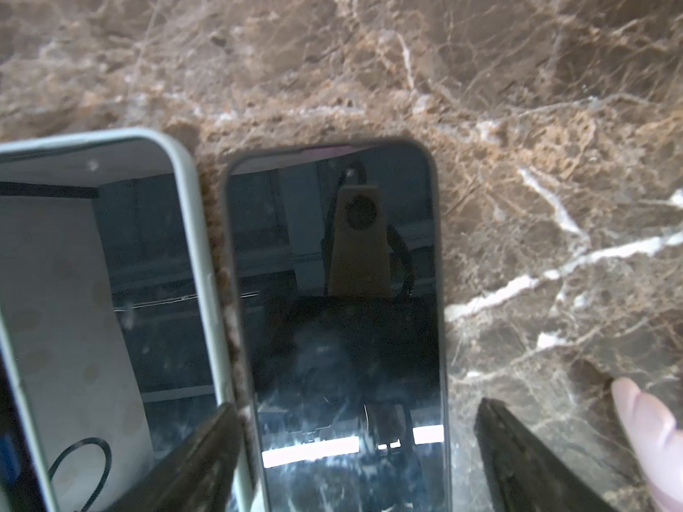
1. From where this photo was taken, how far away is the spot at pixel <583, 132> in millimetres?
About 100 millimetres.
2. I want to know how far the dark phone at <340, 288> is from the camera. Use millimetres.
About 108 millimetres.
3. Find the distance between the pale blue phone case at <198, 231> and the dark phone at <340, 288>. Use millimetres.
About 52 millimetres.
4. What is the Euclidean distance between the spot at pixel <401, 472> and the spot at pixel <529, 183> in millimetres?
About 120 millimetres.
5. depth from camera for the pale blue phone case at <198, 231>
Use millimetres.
About 101 millimetres.
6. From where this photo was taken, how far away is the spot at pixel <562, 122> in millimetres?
About 100 millimetres.
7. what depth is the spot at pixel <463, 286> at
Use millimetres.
About 110 millimetres.
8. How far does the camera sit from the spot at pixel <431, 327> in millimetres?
About 110 millimetres.
